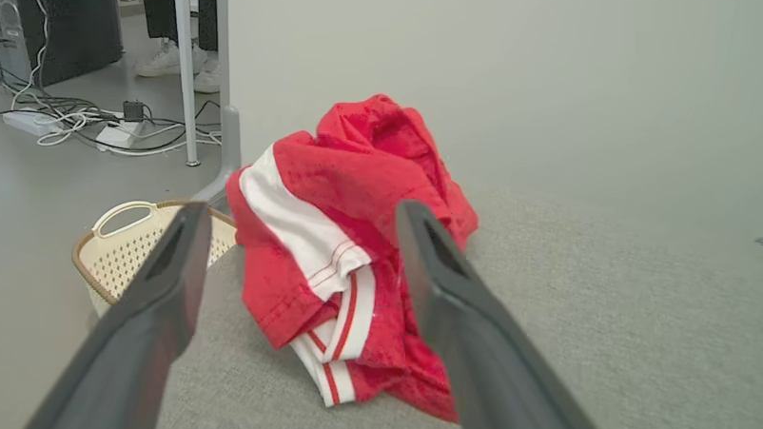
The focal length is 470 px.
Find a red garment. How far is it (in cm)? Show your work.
Location: (316, 197)
Edge pixels: (329, 405), (363, 102)
Size in pixels = sqrt((363 - 329)^2 + (405 - 102)^2) = 305 px
Real size: about 17.3 cm
Depth = focal length * real size / size in pixels = 470 * 17.3 / 305 = 26.7 cm
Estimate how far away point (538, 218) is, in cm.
42.6
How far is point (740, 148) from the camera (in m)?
0.644
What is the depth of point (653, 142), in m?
0.693
